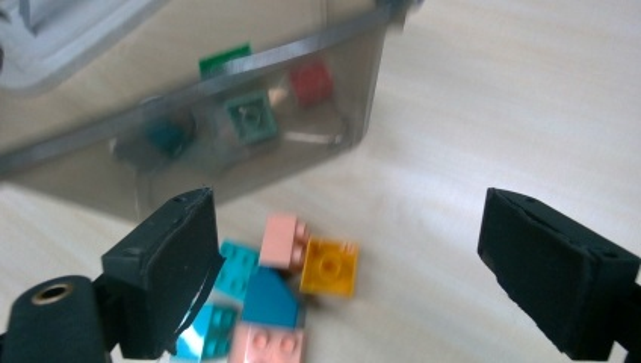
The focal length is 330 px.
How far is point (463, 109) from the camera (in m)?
0.263
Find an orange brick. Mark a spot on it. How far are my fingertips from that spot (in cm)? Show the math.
Where the fingertips would meet: at (346, 200), depth ≈ 11.2 cm
Orange brick: at (328, 266), depth ≈ 20.4 cm
Forward = object depth - fingertip depth = 20.4 - 11.2 = 9.2 cm
Right of the fingertips ≈ -0.3 cm
Down from the fingertips ≈ 4.7 cm
Straight-line distance = √(forward² + right² + down²) = √(9.2² + (-0.3)² + 4.7²) = 10.3 cm
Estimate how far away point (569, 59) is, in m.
0.271
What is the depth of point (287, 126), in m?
0.193
